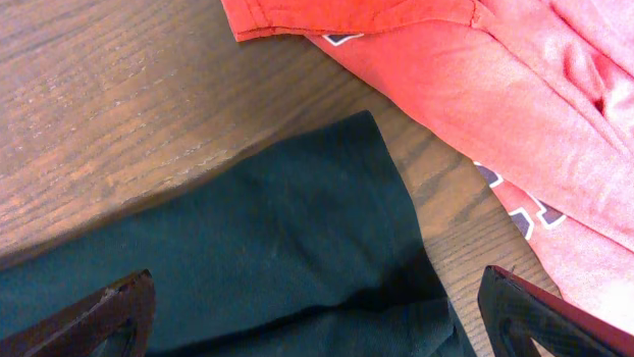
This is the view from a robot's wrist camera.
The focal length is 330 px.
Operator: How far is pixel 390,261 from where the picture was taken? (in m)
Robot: 0.177 m
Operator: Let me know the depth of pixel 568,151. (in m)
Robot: 0.167 m
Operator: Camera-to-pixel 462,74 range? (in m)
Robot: 0.168 m
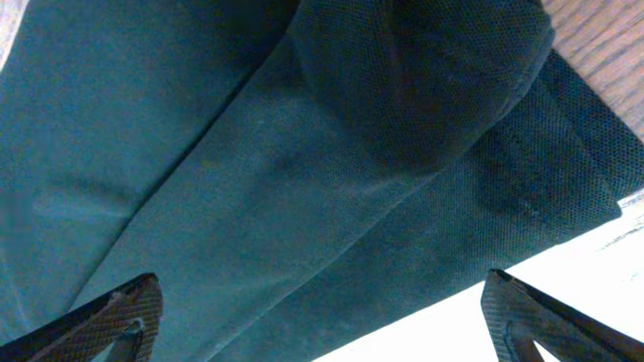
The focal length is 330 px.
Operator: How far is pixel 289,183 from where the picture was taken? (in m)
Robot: 0.147 m
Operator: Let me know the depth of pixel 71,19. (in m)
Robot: 0.149 m
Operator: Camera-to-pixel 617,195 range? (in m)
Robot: 0.105 m
